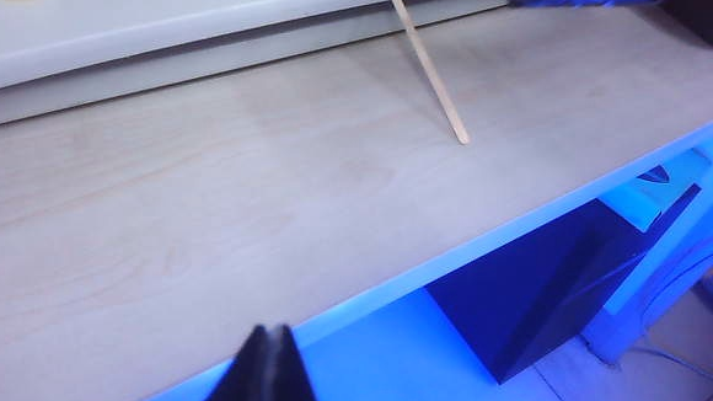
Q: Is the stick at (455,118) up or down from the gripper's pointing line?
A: down
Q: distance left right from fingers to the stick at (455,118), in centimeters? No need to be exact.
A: right 9 cm
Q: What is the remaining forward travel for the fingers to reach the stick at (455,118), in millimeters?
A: 244 mm
